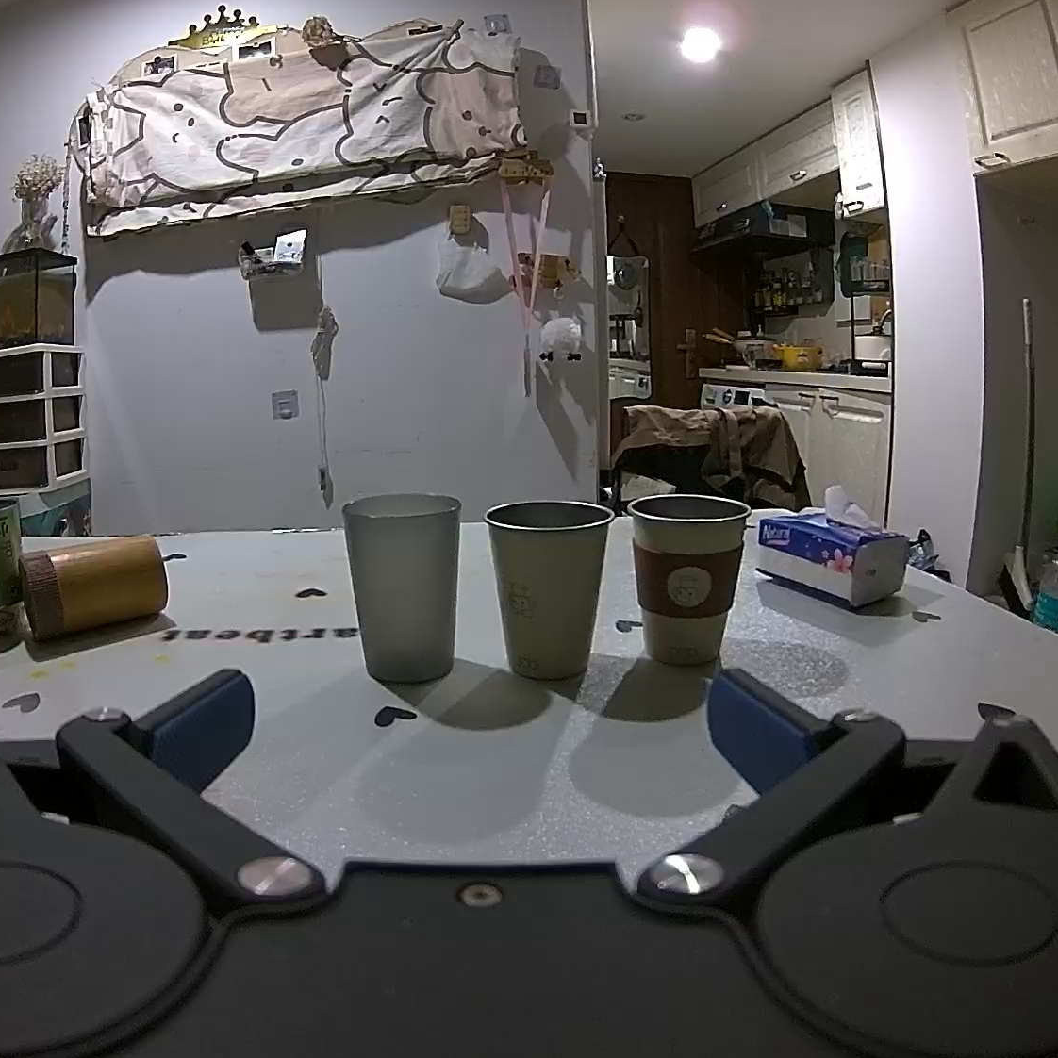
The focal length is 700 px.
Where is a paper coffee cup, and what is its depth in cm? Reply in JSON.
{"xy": [688, 537], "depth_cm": 42.1}
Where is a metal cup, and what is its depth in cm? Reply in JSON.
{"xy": [547, 546], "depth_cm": 40.8}
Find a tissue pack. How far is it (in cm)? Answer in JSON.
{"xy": [840, 563], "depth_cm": 52.0}
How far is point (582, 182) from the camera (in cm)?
135.9
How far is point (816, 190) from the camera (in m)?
2.429
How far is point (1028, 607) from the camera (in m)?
1.393
